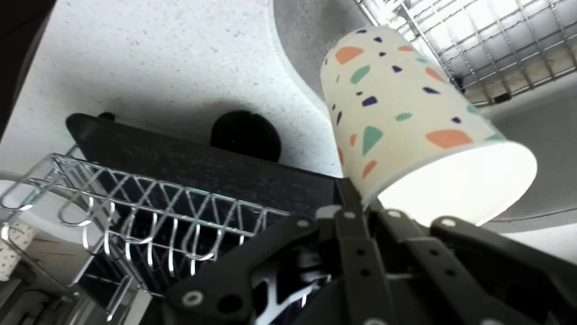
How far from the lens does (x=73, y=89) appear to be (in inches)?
14.89

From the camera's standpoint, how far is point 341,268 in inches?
3.68

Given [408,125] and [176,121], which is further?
[176,121]

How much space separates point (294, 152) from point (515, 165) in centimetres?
24.2

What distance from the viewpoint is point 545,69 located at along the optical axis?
471 millimetres

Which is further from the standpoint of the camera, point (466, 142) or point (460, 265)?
point (466, 142)

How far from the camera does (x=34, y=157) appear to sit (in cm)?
51.7

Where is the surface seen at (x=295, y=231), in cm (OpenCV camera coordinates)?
(0.2, 2.3, 11.4)

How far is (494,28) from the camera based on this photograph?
1.472 feet

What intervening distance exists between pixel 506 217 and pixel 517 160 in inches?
13.08

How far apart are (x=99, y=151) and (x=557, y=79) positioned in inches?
23.80

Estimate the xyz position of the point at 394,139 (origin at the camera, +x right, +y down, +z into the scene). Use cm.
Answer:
(4.3, -1.0, 13.9)

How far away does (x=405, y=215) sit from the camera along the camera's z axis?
12.8 cm

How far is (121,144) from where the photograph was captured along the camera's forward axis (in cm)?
33.8

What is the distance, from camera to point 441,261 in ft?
0.30

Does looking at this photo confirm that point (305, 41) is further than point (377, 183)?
Yes

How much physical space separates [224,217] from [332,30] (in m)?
0.25

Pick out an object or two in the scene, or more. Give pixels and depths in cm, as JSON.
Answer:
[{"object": "cup", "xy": [397, 104], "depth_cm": 15.1}]
